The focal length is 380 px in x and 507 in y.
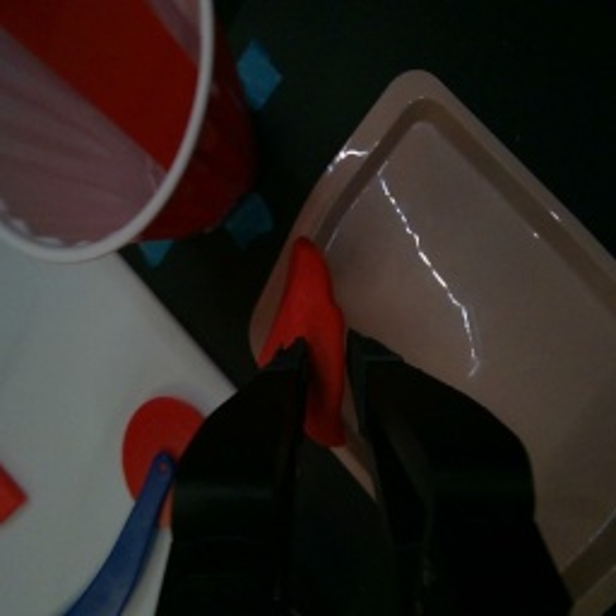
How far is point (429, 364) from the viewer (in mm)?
196

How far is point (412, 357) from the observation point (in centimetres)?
19.7

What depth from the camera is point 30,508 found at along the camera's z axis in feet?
0.691

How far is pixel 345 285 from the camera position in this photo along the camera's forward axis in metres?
0.199

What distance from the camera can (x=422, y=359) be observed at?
196 millimetres

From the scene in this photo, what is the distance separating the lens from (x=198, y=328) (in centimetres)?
21.0

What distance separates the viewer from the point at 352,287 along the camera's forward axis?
0.199m

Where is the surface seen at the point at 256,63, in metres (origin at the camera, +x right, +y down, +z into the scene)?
(-0.029, -0.098, 0.203)

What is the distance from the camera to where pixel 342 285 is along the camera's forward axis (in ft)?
0.652

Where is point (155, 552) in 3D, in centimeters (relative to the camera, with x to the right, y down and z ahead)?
(-8.8, 10.4, 21.2)

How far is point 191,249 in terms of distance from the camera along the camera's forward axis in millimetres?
209
